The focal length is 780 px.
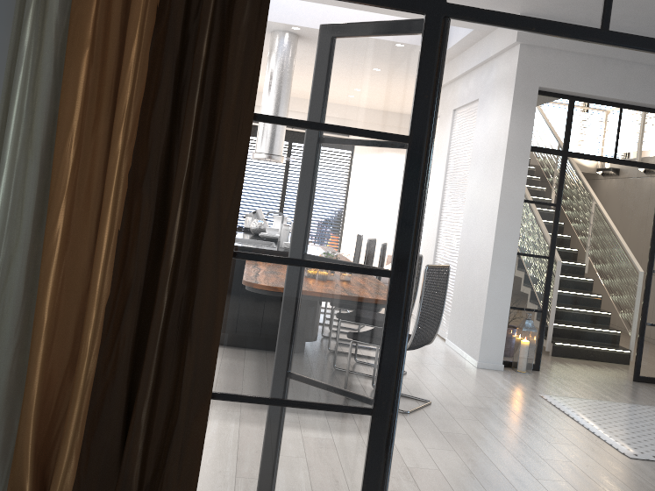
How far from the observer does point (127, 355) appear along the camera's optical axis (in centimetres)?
253

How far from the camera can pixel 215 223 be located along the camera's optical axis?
97.9 inches

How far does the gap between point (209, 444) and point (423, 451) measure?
1.91m

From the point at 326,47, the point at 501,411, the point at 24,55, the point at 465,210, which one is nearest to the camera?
the point at 24,55

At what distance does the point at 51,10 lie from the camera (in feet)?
8.18

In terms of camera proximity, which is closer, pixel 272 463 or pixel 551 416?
pixel 272 463

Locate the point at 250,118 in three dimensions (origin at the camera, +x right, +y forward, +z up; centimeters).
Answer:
(-25, 247, 40)

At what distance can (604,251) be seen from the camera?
9636mm

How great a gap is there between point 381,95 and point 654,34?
3.68ft

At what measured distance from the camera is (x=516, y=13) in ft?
9.59

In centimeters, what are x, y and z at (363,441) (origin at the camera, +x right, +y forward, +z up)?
(14, 298, -74)

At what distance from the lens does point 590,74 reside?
724 cm

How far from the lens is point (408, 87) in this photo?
2905mm

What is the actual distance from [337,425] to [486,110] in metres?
5.72

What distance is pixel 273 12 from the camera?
2.84 meters

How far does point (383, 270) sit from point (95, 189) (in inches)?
42.5

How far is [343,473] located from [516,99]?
5.06 meters

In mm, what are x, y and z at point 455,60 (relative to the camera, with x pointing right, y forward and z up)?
(1582, 9442, 2291)

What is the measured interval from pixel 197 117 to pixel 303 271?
2.39 ft

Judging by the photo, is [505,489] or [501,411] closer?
[505,489]

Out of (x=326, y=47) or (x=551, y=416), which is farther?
(x=551, y=416)

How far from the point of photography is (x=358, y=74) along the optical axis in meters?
2.89

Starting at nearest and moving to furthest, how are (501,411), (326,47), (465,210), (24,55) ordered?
(24,55), (326,47), (501,411), (465,210)
